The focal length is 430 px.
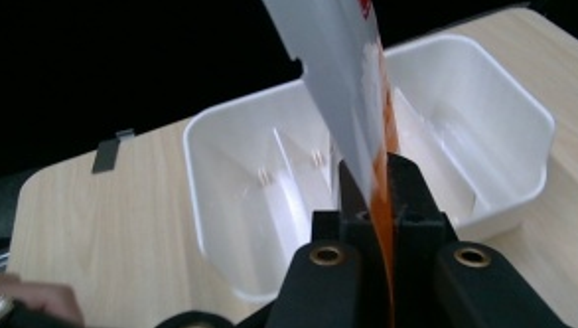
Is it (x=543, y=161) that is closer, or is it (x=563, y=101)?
(x=543, y=161)

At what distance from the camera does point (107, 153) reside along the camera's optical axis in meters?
0.468

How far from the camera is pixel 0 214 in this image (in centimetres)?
138.8

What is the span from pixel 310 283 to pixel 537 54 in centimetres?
47.9

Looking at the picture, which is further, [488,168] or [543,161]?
[488,168]

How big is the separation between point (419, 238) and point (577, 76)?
438 millimetres

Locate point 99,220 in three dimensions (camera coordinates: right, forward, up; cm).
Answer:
(-17.1, 41.0, -5.1)

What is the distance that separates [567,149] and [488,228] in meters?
0.133

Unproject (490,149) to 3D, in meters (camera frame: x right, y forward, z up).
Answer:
(0.166, 0.339, 0.012)

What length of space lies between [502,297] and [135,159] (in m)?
0.439

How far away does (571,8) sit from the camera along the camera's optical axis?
1141 mm

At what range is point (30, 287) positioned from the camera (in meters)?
0.242

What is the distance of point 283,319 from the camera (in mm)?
58

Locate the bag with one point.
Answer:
[338, 44]

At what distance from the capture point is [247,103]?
334 mm

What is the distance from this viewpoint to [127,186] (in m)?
0.431

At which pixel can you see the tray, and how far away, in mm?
[505,125], 310 mm

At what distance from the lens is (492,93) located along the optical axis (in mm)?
317

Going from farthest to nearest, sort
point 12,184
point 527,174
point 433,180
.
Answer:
point 12,184 → point 433,180 → point 527,174
